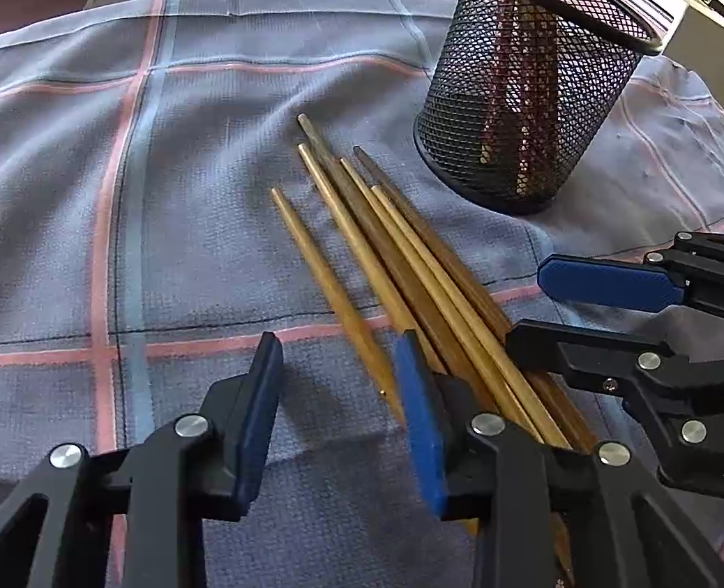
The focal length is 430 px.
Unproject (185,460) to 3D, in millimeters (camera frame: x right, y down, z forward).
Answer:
(-32, 32, 70)

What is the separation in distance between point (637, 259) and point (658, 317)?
1.30 inches

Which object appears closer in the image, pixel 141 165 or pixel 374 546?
pixel 374 546

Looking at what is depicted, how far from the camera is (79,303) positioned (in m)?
0.12

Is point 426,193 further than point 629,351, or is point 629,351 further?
point 426,193

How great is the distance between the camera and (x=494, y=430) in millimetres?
80

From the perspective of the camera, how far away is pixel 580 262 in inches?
5.86

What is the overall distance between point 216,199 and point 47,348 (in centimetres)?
8.2

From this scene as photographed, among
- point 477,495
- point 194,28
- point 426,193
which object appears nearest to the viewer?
point 477,495

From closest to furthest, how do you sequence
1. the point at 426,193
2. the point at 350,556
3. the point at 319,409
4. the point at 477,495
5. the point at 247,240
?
1. the point at 477,495
2. the point at 350,556
3. the point at 319,409
4. the point at 247,240
5. the point at 426,193

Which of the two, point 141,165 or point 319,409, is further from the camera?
point 141,165

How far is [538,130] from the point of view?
14.9 centimetres

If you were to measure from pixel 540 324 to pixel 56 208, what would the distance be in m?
0.18

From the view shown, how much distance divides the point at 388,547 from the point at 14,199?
18.1 cm

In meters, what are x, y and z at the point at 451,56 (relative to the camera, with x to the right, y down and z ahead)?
(0.038, -0.096, 0.154)

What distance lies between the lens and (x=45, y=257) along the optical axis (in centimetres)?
12.1

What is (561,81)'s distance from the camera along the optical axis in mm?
128

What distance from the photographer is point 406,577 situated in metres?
0.10

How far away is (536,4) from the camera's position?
4.10 inches

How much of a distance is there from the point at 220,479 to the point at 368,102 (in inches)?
7.28

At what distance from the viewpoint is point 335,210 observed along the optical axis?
0.520ft

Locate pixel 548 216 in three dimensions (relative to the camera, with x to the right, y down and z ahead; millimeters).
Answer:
(89, -34, 188)

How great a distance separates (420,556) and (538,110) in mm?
156
